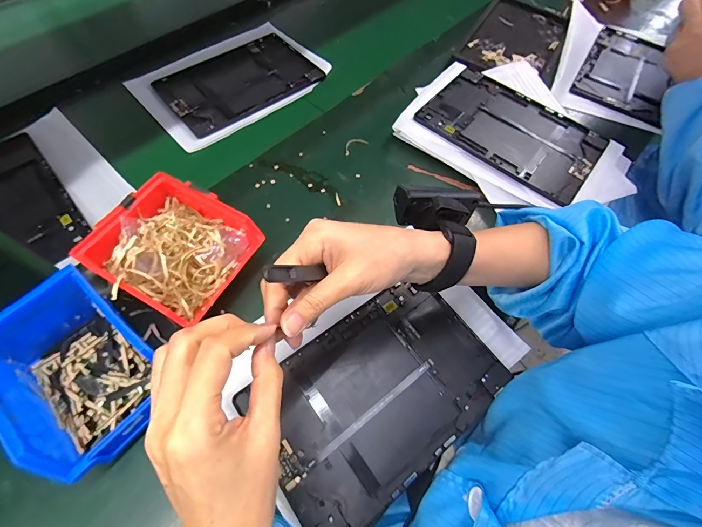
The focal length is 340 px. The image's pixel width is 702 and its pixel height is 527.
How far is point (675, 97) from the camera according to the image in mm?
472

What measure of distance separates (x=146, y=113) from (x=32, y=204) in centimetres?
19.8

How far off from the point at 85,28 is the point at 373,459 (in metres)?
1.049

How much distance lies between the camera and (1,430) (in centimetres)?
24.5

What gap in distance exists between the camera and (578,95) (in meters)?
0.572

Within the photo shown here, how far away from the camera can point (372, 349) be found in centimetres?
35.8

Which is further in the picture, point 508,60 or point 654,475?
point 508,60

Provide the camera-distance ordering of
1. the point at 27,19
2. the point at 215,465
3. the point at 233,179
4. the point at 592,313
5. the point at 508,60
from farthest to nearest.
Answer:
the point at 27,19 → the point at 508,60 → the point at 233,179 → the point at 592,313 → the point at 215,465

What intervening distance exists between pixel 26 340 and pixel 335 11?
1.162 meters

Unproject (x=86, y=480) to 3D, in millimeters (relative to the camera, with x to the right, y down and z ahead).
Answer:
(-225, 184, 292)

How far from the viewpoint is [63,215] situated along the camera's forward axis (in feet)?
1.379

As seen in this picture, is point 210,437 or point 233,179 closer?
point 210,437

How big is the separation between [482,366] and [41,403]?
411 mm

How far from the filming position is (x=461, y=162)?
458 millimetres

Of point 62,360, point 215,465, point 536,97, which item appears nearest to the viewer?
point 215,465

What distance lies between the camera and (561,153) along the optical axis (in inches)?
18.68

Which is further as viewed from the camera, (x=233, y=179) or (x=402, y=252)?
(x=233, y=179)

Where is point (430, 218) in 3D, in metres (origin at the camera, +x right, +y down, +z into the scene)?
(0.066, -0.037, 0.285)

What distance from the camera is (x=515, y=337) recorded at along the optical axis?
36.6 cm

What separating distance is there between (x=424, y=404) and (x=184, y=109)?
52.9 centimetres

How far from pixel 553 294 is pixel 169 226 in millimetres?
378

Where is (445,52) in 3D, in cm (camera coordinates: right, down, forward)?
(16.7, -36.9, 60.2)

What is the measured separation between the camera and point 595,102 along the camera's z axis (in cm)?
56.3
